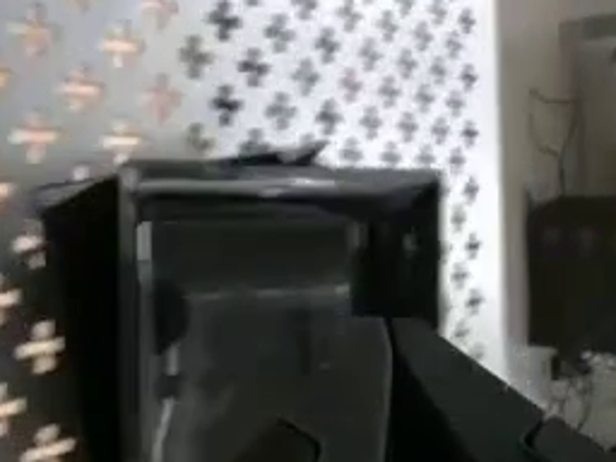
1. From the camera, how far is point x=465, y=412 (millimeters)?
76 millimeters
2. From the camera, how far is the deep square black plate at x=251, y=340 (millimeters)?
134 millimeters
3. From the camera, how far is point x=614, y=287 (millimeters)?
2285 millimeters
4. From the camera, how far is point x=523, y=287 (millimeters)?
2410 millimeters
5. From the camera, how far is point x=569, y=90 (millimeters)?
2662 millimeters
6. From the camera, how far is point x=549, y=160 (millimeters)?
2549 millimeters
